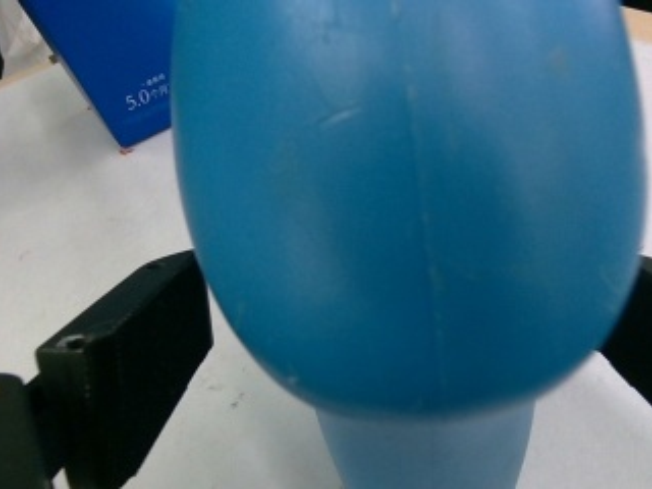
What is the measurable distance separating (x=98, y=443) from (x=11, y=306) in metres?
0.242

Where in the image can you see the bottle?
(408, 204)

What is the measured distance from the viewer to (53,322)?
245mm

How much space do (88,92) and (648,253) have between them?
0.353 m

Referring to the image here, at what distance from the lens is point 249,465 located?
0.578 ft

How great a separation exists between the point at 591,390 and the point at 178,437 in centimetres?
17.0

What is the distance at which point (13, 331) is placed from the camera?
24.7 centimetres

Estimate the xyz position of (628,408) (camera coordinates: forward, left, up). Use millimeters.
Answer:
(160, -116, -63)

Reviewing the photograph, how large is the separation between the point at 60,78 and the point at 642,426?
54.4cm

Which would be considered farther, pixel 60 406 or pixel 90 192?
pixel 90 192

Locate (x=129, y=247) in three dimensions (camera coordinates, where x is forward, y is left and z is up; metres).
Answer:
(0.273, 0.117, -0.002)

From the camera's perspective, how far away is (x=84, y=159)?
0.349 m

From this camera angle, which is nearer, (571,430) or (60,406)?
(60,406)

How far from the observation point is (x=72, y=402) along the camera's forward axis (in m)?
0.063

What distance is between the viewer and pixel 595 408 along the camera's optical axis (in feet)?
0.532

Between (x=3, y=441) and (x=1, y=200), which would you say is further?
(x=1, y=200)

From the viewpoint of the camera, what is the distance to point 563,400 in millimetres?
167

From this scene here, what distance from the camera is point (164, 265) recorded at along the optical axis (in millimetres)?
90
